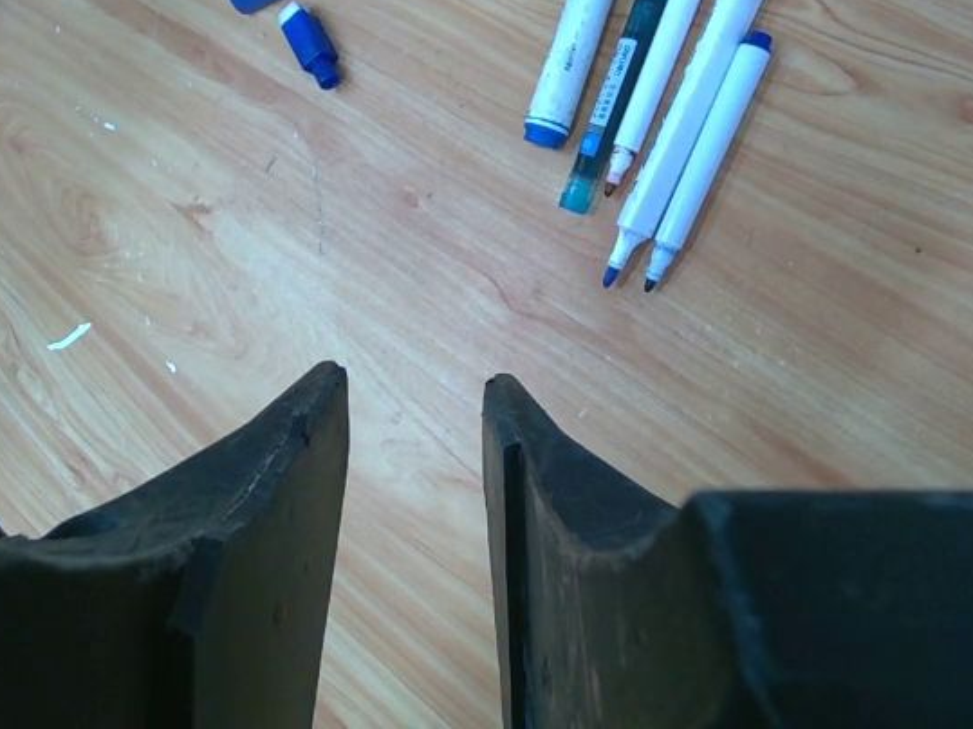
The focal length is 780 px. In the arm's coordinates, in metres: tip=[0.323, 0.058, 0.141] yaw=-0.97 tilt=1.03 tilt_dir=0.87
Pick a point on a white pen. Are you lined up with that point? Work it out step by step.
White pen: pixel (751, 56)
Spot straight below the gripper: (584, 375)
Offset right in the picture: about 0.059 m
Offset up in the picture: about 0.097 m
Picture right, in the arm's axes = (cos(yaw), sin(yaw)) = (cos(-0.97), sin(-0.97)) = (0.565, -0.825)
Picture up, in the arm's axes = (-sin(yaw), cos(yaw)) = (0.825, 0.565)
Move = offset right * picture right + offset up * picture up = 0.059 * (0.565, -0.825) + 0.097 * (0.825, 0.565) = (0.113, 0.006) m
Goal = tip + move = (0.323, 0.058) + (0.113, 0.006) = (0.436, 0.064) m
Length of the move = sqrt(0.113^2 + 0.006^2) = 0.113 m
Lined up (within 0.02 m)? 0.113 >= 0.02, so no
